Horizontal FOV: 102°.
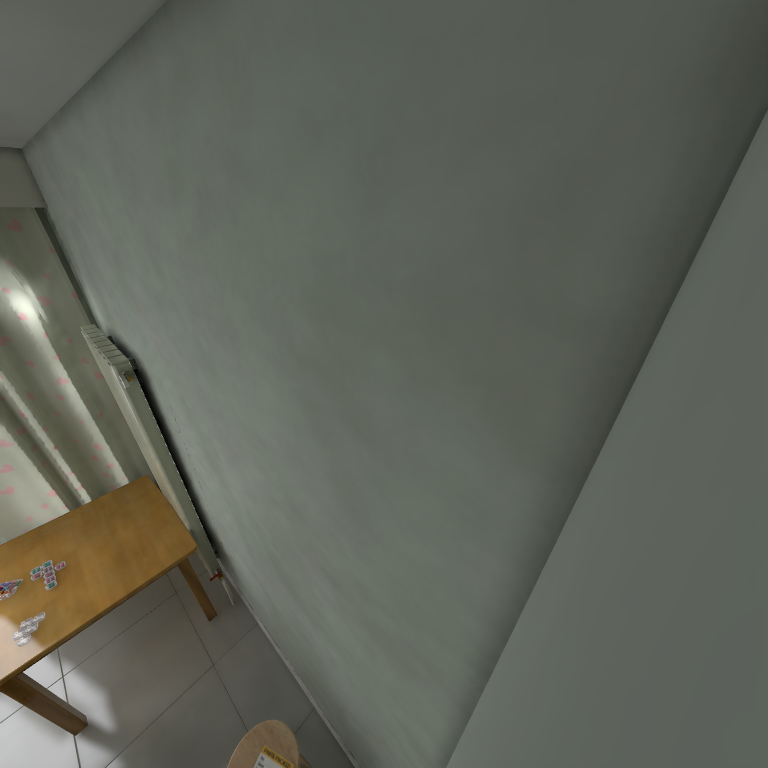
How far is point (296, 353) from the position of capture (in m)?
0.427

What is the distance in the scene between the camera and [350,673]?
0.909 meters

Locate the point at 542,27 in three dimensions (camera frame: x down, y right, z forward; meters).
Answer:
(-0.176, 0.078, 0.152)

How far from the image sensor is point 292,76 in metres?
0.261

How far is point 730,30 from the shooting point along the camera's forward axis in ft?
0.390

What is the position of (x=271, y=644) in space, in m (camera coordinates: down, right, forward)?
(1.648, -0.712, 1.947)

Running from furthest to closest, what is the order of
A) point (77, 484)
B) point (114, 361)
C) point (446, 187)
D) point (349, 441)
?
point (77, 484), point (114, 361), point (349, 441), point (446, 187)

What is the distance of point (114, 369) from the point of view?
128.4 centimetres

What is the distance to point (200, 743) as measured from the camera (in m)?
1.586

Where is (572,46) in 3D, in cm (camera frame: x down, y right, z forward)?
(-16.2, 9.0, 14.8)

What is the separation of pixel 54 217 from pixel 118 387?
0.848 metres

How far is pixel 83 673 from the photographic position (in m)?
1.813

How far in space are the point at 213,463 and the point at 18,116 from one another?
108.8 cm

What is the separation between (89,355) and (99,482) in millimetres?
888

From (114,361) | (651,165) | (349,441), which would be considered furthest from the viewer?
(114,361)

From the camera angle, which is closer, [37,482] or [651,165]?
[651,165]

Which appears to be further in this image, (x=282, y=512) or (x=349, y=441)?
(x=282, y=512)

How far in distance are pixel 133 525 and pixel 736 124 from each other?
2.534 metres

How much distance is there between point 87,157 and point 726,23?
3.661 ft

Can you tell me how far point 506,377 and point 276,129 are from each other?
0.316 m

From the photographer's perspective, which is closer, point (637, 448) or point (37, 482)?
point (637, 448)

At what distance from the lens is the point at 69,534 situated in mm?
1768

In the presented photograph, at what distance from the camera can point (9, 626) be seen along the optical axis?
1.383 meters
